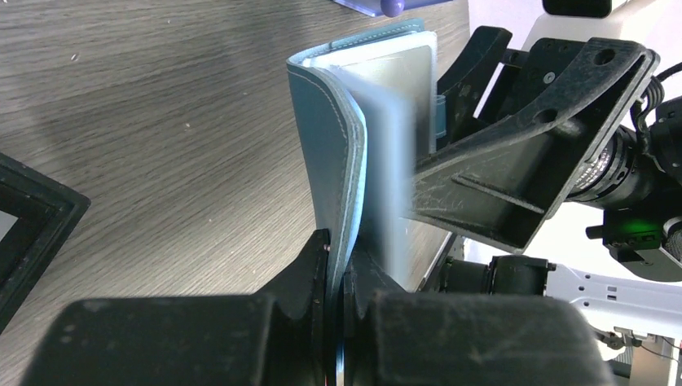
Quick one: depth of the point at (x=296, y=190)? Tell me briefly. In camera coordinates, the point at (x=296, y=190) has a depth of 257 millimetres.
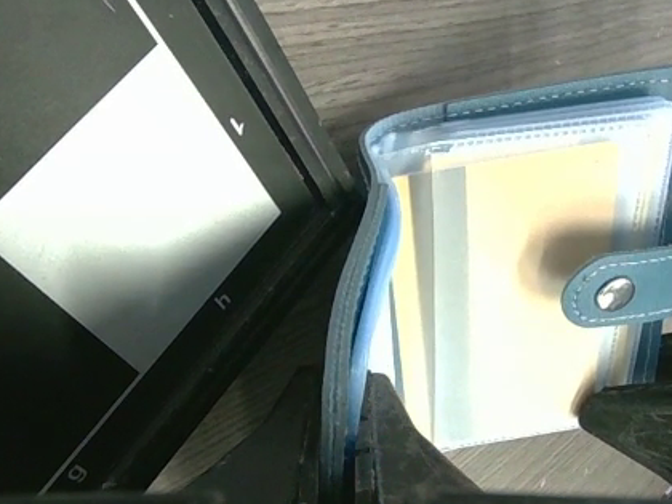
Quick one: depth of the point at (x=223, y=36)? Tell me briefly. In camera coordinates, the point at (x=223, y=36) has a depth of 103 millimetres.
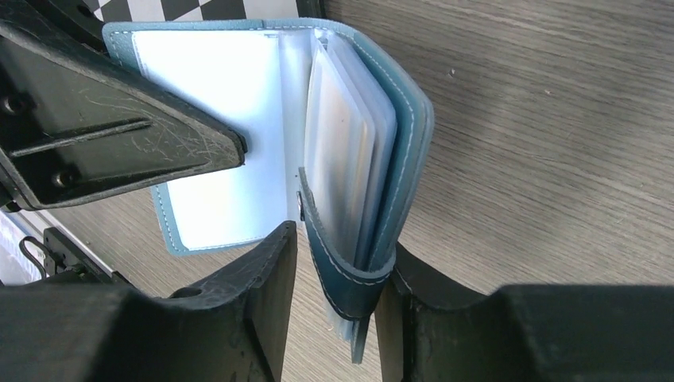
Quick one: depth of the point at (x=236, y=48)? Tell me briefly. In camera coordinates, the point at (x=236, y=48) has a depth of 120 millimetres.
